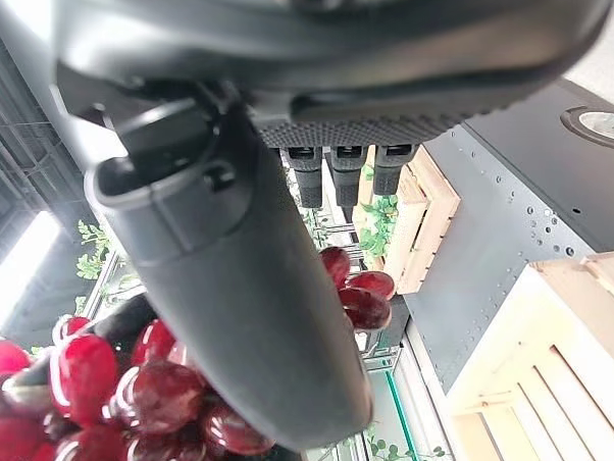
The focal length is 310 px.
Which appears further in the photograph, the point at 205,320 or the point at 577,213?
the point at 577,213

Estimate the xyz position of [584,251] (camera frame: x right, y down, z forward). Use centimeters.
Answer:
(39.2, 3.0, 43.2)

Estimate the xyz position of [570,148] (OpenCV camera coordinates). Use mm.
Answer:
(496, -155, 581)

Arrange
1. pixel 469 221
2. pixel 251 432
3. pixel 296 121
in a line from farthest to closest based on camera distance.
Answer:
pixel 469 221
pixel 251 432
pixel 296 121

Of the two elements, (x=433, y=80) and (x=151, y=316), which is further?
(x=151, y=316)

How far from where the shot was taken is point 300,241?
2.70 inches

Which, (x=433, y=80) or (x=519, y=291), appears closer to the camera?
(x=433, y=80)

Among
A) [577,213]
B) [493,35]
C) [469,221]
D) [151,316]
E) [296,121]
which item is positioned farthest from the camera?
[469,221]

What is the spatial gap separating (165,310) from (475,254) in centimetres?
73.8

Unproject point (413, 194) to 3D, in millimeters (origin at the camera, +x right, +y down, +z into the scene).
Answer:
(253, -87, 737)

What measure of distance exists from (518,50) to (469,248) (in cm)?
73.5

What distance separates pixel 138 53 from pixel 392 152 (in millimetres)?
114

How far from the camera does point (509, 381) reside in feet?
1.687

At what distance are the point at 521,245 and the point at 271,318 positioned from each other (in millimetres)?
621

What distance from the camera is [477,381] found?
50.9 cm

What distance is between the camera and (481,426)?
57.8cm

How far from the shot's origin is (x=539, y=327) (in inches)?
16.08

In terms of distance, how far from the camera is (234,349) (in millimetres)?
67

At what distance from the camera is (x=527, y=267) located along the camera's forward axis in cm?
36.3

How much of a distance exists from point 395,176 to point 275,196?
0.407 ft

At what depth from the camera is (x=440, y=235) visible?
788mm

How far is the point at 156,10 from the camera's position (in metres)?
0.046

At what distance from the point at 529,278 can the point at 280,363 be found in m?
0.397
